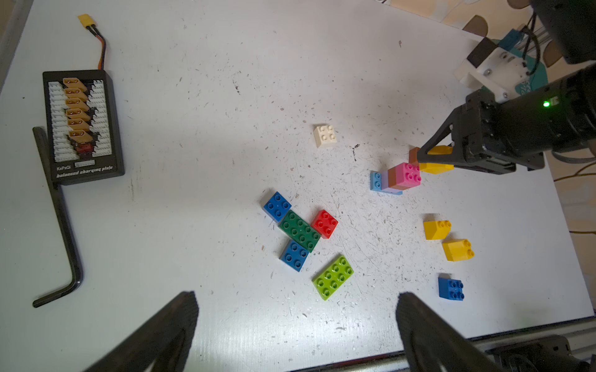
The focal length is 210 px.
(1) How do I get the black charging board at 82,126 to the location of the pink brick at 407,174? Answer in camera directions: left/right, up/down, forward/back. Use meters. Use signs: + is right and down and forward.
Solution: [0.454, 0.054, 0.073]
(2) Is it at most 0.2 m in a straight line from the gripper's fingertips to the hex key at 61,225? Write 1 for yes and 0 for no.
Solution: 0
